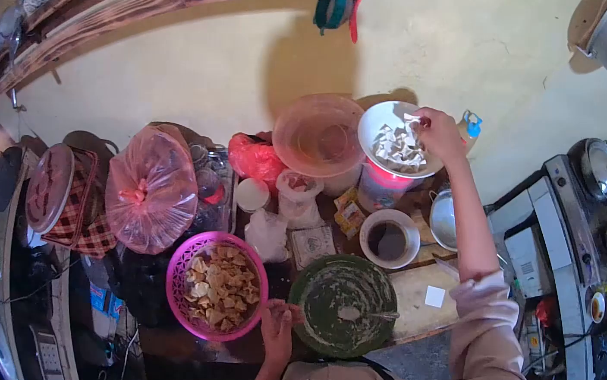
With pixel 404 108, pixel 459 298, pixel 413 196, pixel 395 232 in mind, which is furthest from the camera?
pixel 395 232

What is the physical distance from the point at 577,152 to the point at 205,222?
1.656 m

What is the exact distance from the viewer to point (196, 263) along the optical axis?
2.043 ft

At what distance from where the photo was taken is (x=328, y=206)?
2.258ft

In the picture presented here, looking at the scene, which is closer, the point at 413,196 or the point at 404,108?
the point at 404,108

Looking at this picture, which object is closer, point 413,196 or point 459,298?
point 459,298

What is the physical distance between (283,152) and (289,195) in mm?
96

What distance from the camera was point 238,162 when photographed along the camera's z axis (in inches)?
26.76

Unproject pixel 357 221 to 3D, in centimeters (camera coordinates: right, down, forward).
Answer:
(14.5, 8.6, 71.5)

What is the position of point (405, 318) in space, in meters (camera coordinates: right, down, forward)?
(0.241, 0.333, 0.583)

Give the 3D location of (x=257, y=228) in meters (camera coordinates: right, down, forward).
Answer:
(-0.105, 0.087, 0.589)

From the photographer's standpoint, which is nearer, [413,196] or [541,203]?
[413,196]

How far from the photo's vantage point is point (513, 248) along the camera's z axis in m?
1.275

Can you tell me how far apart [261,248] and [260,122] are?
34.1 centimetres

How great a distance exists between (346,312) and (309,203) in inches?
11.39

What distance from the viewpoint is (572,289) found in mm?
722

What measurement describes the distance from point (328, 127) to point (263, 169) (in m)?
0.177

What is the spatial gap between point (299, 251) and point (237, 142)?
0.325 m

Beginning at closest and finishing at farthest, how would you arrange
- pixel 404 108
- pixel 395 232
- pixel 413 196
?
pixel 404 108 → pixel 413 196 → pixel 395 232

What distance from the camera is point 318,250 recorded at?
63.2 centimetres

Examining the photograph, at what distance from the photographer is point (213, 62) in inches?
20.78

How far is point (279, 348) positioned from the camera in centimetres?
39.6

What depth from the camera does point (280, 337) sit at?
40.3 centimetres
